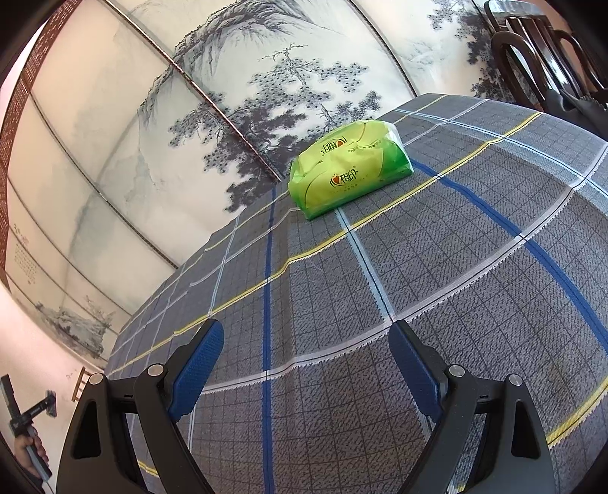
Input: Tell me how far into the scene pixel (301, 372) sits, measured from the camera.
A. 20.0 centimeters B. 14.2 centimeters
Output: B
Input: Depth to pixel (342, 331), please.
A. 55.1 centimeters B. 15.0 centimeters C. 28.8 centimeters D. 105.5 centimeters
Output: B
Input: From the camera's point of view, is pixel (215, 270) or pixel (181, 178) farther away?
A. pixel (181, 178) B. pixel (215, 270)
Output: A
Input: Tell me the distance from the viewpoint to pixel (298, 247).
A. 48.5 centimeters B. 24.7 centimeters C. 95.5 centimeters D. 188.0 centimeters
Output: B
Input: Which is closer to where the photo was taken from, pixel (233, 345) or pixel (398, 333)?
A. pixel (398, 333) B. pixel (233, 345)
Output: A
Input: Pixel (398, 333) and pixel (301, 372): distance?
A. 15.2 centimeters B. 7.7 centimeters
Output: B
Input: I'd like to know the distance between pixel (342, 331) and pixel (215, 270).
A. 75.4 centimeters B. 18.0 centimeters C. 46.8 centimeters D. 29.0 centimeters
Output: D
Input: distance pixel (181, 178) and pixel (233, 345)
A. 216.7 centimeters B. 28.7 centimeters C. 56.3 centimeters D. 110.5 centimeters
Output: C
